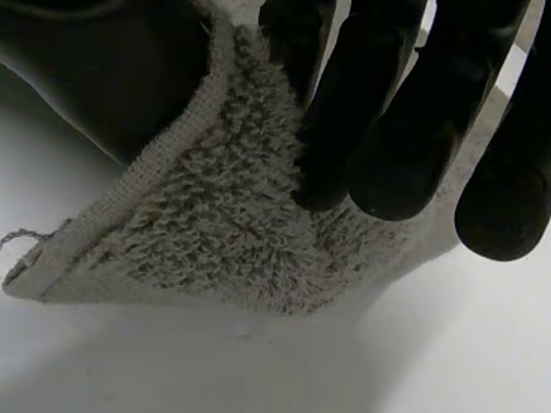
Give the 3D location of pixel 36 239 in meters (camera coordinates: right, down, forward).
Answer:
(-0.062, 0.009, 0.158)

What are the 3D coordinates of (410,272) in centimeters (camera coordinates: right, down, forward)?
(5.2, 2.5, 22.2)

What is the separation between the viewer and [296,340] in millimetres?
175

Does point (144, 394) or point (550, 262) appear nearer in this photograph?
point (144, 394)

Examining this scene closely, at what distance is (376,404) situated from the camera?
174mm

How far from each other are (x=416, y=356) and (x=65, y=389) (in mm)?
114

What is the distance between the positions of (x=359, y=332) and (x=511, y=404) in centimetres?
6.6

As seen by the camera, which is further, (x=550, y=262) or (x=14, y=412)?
(x=550, y=262)

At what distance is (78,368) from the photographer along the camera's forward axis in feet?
0.46

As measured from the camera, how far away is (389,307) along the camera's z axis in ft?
0.67

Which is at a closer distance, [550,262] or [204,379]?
[204,379]

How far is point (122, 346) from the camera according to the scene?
148 mm

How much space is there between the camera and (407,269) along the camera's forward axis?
222 mm

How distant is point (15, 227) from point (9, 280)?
0.02m

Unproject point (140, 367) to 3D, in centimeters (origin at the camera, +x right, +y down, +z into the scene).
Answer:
(-3.3, 4.0, 14.6)

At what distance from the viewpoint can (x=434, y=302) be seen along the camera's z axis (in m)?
0.22

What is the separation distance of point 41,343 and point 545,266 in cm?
23.7

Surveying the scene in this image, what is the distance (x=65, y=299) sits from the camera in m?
0.15

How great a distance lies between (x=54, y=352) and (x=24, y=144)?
0.228 feet

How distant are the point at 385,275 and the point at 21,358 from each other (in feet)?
0.41

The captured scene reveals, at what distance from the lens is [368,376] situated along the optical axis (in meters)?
0.18
